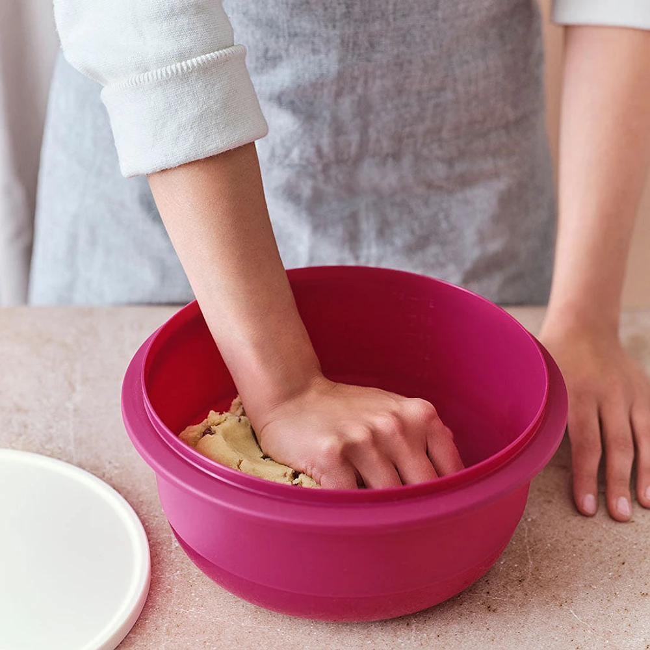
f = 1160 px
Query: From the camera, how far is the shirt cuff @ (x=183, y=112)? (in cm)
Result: 69.0
